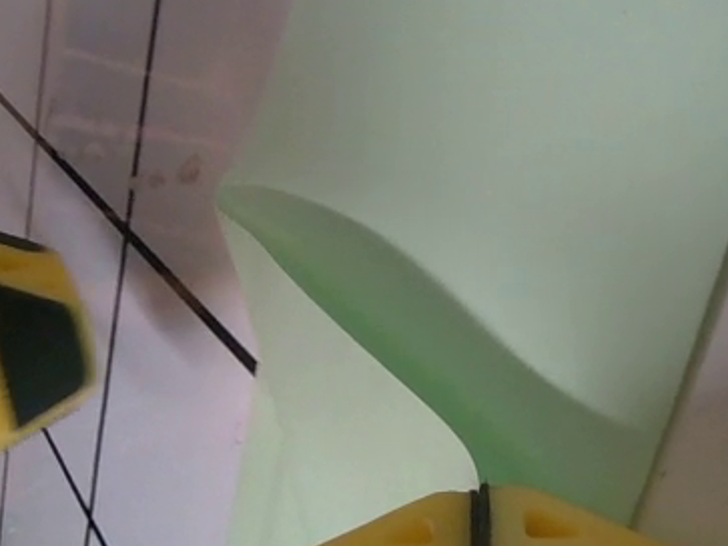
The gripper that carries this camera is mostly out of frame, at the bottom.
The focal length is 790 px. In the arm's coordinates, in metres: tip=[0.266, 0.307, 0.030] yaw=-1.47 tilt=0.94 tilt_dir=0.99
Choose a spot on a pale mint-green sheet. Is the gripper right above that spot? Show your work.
Pale mint-green sheet: pixel (490, 175)
Where the gripper would land: (586, 505)
Error right in the image ≈ -0.015 m
Error up in the image ≈ 0.047 m
Image right, in the arm's axes = (cos(yaw), sin(yaw)) = (cos(-1.47), sin(-1.47)) = (0.101, -0.995)
Image up, in the arm's axes = (-sin(yaw), cos(yaw)) = (0.995, 0.101)
Move = error right × image right + error up × image up = -0.015 × (0.101, -0.995) + 0.047 × (0.995, 0.101) = (0.045, 0.020) m
New position = tip + move = (0.266, 0.307) + (0.045, 0.020) = (0.311, 0.327) m
Distance to move = √(0.045² + 0.020²) = 0.049 m
Lined up (within 0.02 m)? 0.049 ≥ 0.02, so no
